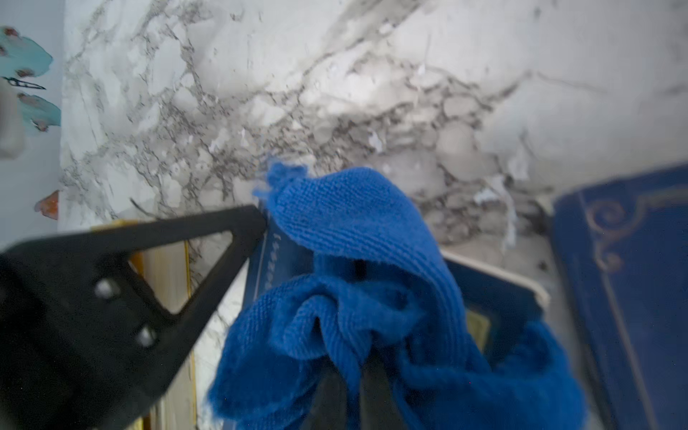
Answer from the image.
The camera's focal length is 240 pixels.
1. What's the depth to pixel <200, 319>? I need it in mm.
103 millimeters
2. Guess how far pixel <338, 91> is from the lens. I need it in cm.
11.2 centimeters
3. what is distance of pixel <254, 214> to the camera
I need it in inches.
4.8 inches
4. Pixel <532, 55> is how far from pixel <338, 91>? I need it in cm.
7.2 centimeters
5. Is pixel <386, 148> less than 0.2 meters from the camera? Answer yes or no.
yes
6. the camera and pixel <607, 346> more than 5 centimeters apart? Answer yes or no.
yes
